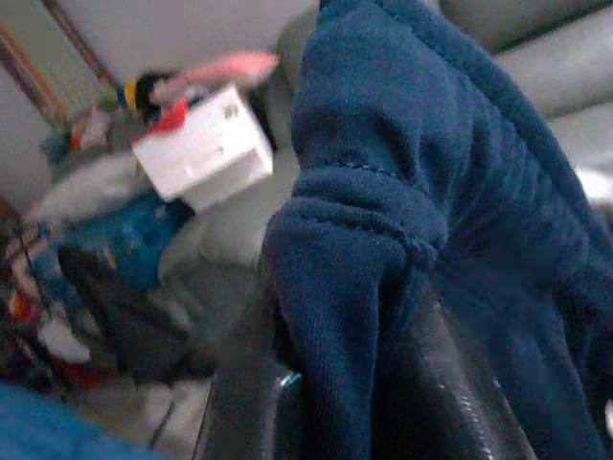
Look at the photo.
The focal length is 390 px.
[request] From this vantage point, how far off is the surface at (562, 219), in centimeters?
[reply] 11.3 centimeters
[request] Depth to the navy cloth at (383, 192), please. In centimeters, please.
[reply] 6.6 centimeters
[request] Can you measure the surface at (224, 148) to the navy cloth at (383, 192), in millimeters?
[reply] 1173 millimeters
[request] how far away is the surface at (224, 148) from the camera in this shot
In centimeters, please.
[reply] 118.2 centimeters
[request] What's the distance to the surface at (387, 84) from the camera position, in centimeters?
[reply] 7.6 centimeters
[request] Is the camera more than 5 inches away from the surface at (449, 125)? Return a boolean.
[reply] False
